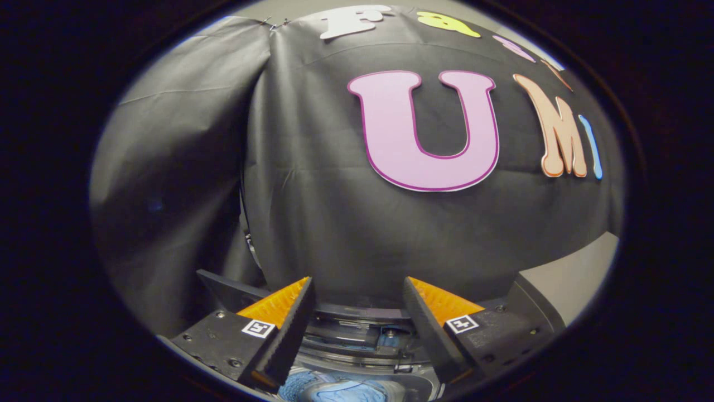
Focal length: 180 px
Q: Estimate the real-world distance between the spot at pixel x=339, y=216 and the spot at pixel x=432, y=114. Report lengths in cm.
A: 30.2 cm
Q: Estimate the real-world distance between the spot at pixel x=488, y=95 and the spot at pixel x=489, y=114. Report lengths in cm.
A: 5.4 cm
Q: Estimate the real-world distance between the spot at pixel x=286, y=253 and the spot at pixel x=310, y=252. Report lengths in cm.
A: 5.7 cm
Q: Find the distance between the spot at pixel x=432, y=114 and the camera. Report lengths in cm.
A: 28.7 cm
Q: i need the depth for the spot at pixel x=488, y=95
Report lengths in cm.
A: 22.5 cm
